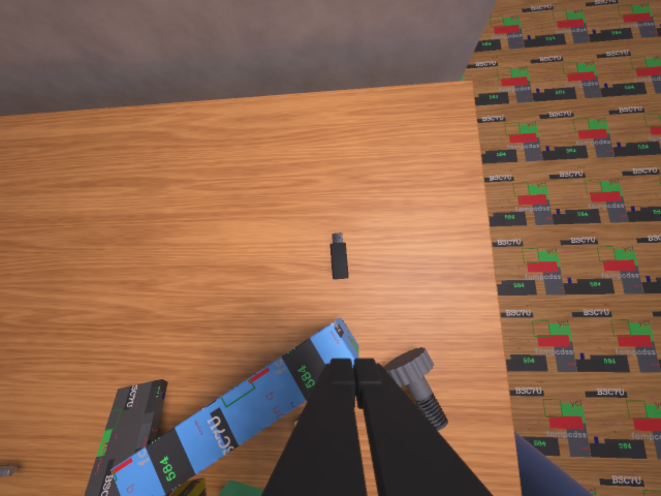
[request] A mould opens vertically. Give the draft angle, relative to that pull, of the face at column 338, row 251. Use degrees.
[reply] 90°
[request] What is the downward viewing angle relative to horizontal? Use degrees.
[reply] 78°
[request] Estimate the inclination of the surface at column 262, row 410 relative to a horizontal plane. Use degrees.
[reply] 0°
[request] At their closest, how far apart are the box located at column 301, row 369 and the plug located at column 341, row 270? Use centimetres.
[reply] 4.2 cm
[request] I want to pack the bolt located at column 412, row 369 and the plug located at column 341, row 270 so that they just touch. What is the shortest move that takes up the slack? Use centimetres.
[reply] 9.9 cm
